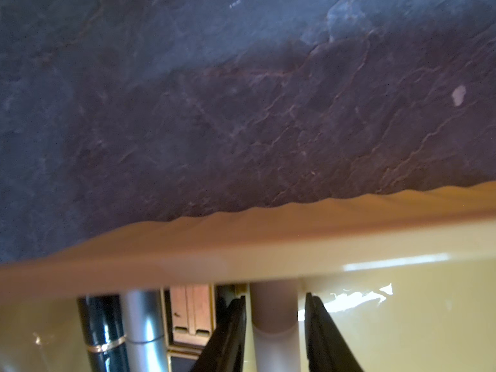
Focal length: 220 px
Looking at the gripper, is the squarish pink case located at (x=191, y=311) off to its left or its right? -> It's left for the squarish pink case located at (x=191, y=311).
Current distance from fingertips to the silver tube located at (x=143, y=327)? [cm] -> It's 5.4 cm.
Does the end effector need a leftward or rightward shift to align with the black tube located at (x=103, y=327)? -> From what I can see, left.
